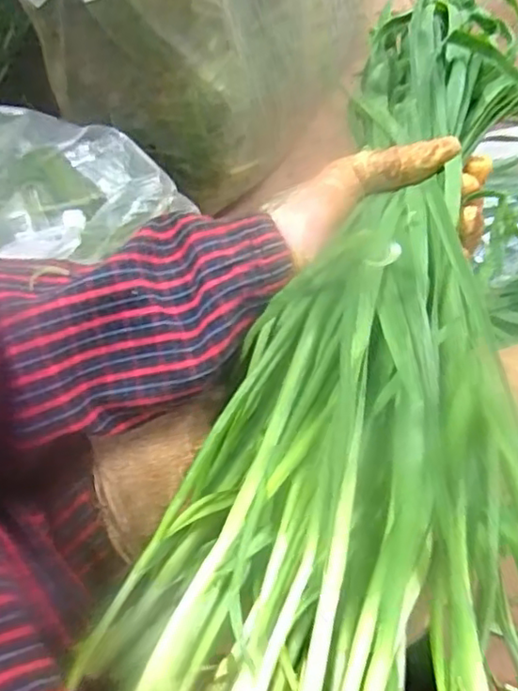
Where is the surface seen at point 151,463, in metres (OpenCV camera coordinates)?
(-0.064, 0.070, 0.354)

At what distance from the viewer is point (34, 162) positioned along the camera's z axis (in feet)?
2.39

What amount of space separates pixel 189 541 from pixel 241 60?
0.70 meters

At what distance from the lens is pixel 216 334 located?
32.6 centimetres

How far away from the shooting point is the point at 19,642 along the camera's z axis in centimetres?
25.5

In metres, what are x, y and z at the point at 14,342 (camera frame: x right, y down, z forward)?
(-0.123, 0.000, 0.303)

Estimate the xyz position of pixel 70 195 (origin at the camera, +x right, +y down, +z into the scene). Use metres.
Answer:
(-0.230, -0.173, 0.745)

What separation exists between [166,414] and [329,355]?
0.11m

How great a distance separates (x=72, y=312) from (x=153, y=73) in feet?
1.93

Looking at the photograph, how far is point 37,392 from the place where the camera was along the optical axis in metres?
0.30

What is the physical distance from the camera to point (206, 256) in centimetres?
33.9

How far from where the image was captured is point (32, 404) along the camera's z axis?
305 mm

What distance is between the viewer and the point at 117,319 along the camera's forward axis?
0.32 metres

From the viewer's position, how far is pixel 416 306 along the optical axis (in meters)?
0.28

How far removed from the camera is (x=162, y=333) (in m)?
0.33
